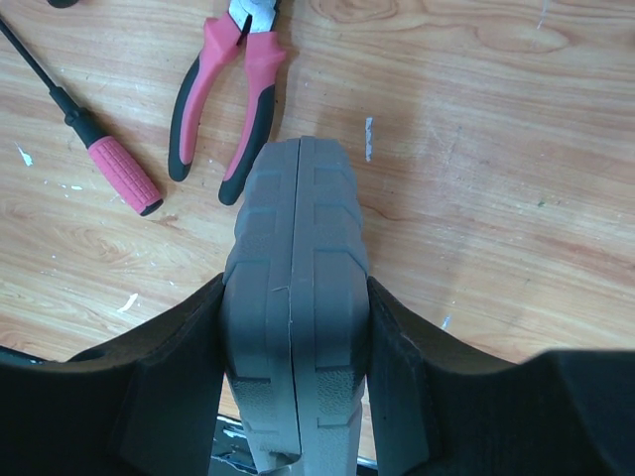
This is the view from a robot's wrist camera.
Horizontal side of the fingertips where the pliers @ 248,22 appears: left
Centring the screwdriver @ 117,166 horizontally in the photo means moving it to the right.
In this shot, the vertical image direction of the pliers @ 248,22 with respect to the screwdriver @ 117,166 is up.
